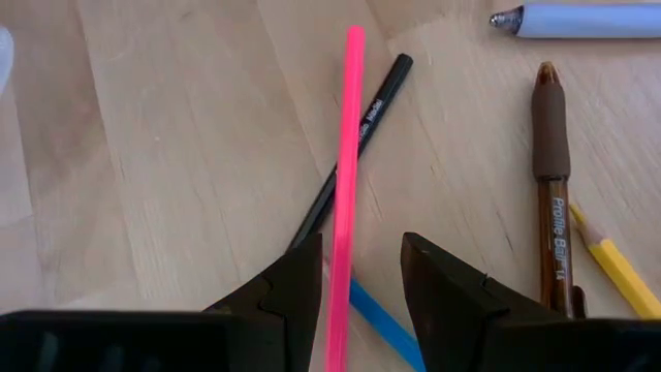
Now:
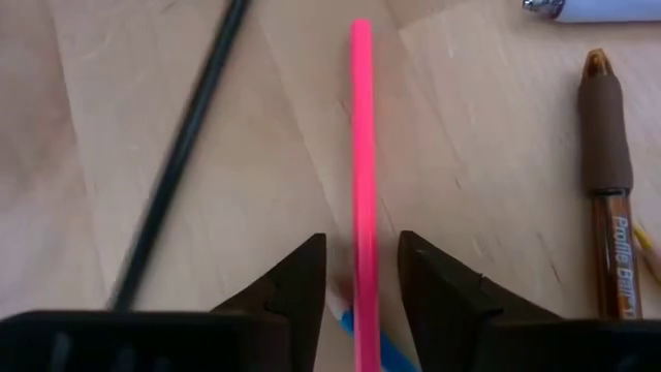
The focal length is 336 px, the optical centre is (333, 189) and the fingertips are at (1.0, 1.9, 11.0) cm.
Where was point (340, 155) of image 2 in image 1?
[334, 147]
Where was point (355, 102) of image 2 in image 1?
[346, 103]
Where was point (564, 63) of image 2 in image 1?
[522, 72]
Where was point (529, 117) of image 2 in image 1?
[493, 116]
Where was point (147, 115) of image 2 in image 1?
[167, 110]
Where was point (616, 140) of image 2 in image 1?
[558, 136]
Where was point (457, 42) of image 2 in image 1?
[435, 52]
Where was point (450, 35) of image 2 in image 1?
[430, 45]
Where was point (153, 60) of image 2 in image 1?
[172, 62]
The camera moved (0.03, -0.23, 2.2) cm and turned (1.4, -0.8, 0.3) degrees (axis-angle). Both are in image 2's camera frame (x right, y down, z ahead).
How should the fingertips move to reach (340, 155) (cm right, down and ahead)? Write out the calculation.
Same point in image 1: (334, 147)
Lens distortion: small
Without the rotation = (334, 147) rotated by (-1.4, 0.8, -0.3) degrees = (338, 155)
Parallax in x = 338 - 340 = -2 px, too small to triangulate
Estimated depth ≈ 11.7 cm
Right of the camera = (x - centre x) × depth / focal length = (340 - 333) × 11.7 / 336 = 0.2 cm
Down from the camera = (y - centre y) × depth / focal length = (155 - 189) × 11.7 / 336 = -1.2 cm
From the fingertips = (right, down, depth) - fingertips = (0.2, -1.2, 11.7) - (1.0, 1.9, 11.0) = (-0.8, -3.1, 0.7) cm
Between the fingers? no
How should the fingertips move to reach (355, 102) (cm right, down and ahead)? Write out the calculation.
Same point in image 1: (346, 103)
Lens distortion: small, but there's too little parallax to triangulate reliably
Estimated depth ≈ 11.3 cm
Right of the camera = (x - centre x) × depth / focal length = (355 - 333) × 11.3 / 336 = 0.7 cm
Down from the camera = (y - centre y) × depth / focal length = (102 - 189) × 11.3 / 336 = -2.9 cm
From the fingertips = (right, down, depth) - fingertips = (0.7, -2.9, 11.3) - (1.0, 1.9, 11.0) = (-0.3, -4.8, 0.3) cm
Between the fingers? no
